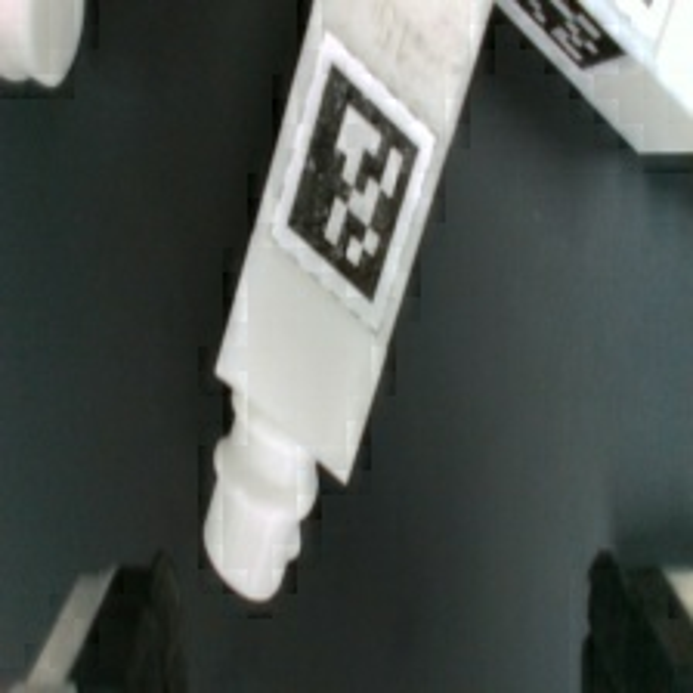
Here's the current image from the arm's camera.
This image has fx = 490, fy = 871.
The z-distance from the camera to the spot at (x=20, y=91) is 4.8 in.
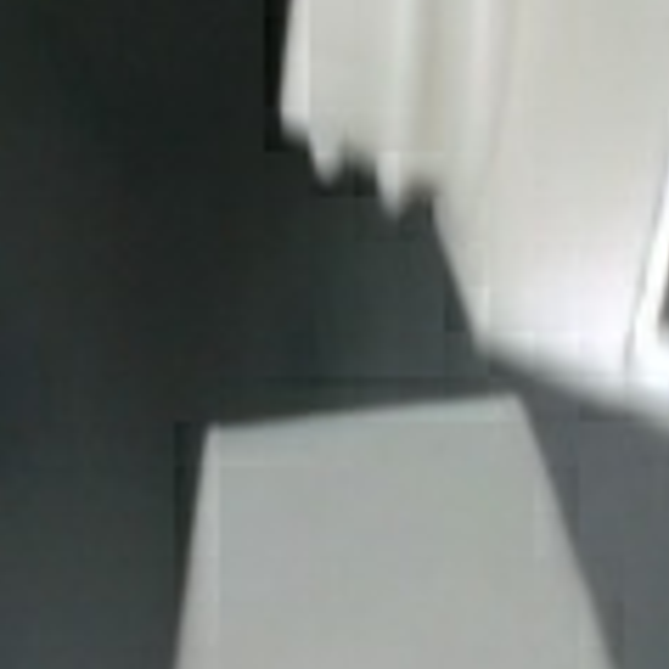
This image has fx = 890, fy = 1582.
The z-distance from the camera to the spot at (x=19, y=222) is 5.3 in.
